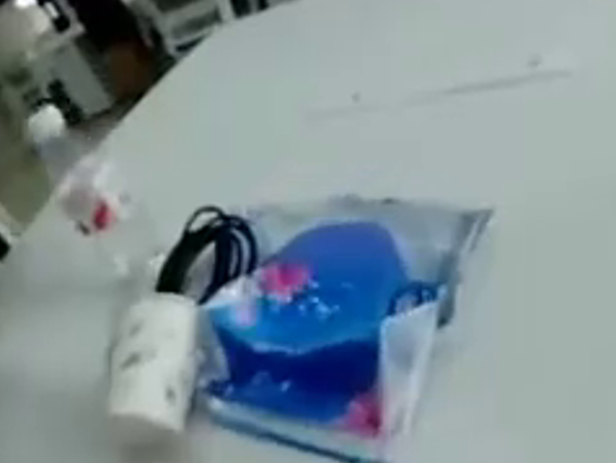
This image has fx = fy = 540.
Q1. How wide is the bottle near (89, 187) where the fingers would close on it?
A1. 58 millimetres

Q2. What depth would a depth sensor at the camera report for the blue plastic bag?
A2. 292 millimetres

